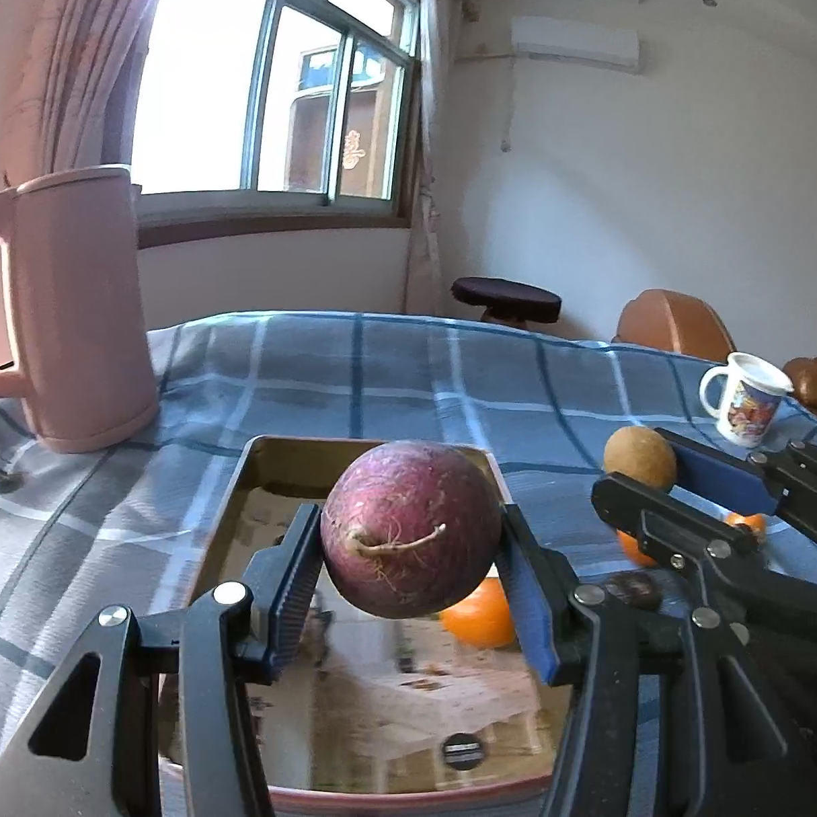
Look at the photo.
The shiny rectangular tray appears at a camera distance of 15 centimetres.
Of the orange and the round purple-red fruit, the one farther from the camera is the orange.
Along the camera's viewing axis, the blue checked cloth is 41 centimetres out.
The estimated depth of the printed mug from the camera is 38 centimetres.
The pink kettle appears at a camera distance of 23 centimetres.
